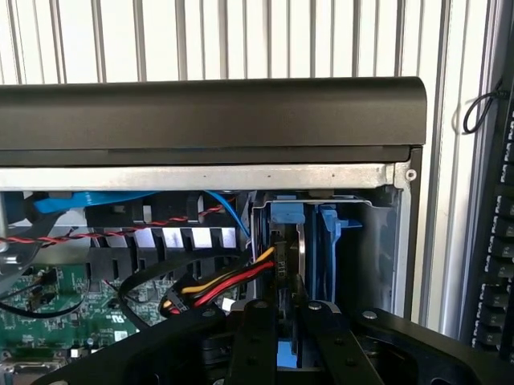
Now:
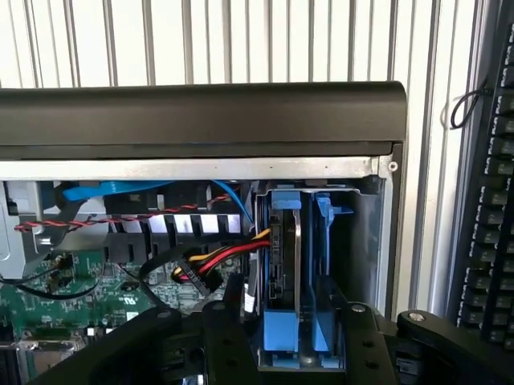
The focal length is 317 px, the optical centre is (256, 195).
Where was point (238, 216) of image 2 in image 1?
[233, 229]
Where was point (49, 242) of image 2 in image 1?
[15, 261]
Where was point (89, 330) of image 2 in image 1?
[73, 351]
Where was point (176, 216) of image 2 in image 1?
[164, 230]
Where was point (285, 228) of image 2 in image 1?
[288, 245]
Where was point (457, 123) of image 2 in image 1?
[470, 127]
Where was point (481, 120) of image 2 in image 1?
[496, 125]
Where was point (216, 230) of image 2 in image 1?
[209, 245]
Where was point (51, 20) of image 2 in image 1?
[36, 18]
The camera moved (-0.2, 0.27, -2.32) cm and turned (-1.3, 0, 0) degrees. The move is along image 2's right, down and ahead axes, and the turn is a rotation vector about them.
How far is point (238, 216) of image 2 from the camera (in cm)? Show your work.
Same point in image 1: (233, 229)
Lens distortion: small
With the camera's turn undone = (233, 229) rotated by (1.3, 0, 0) degrees = (233, 222)
Parallax in y = 222 - 216 = 6 px, too small to triangulate
Depth by eye ≈ 23.9 cm
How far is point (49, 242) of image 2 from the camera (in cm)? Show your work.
Same point in image 1: (15, 261)
Lens distortion: small
With the camera's turn undone = (15, 261) rotated by (1.3, 0, 0) degrees = (16, 254)
Parallax in x = 16 - 49 = -33 px
Pixels from centre = 16 - 256 = -240 px
Depth = (focal length × move right - pixels from centre × move ahead) / parallax = (317 × (-0.2) - (-240) × (-2.32)) / (-33) = (-63.4 - 556.8) / (-33) = -620.2 / (-33) = 18.8 cm
